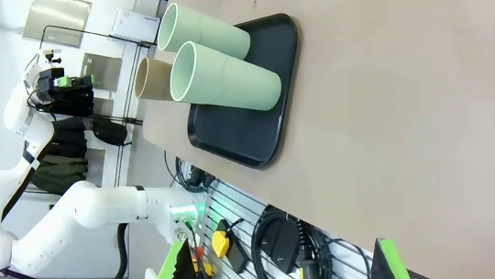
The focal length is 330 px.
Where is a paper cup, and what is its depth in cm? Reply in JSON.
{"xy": [209, 76], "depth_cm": 43.5}
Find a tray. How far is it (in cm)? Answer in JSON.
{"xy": [243, 136], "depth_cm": 60.1}
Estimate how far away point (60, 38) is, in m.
3.404
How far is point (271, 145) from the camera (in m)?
0.536
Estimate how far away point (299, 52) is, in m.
0.503
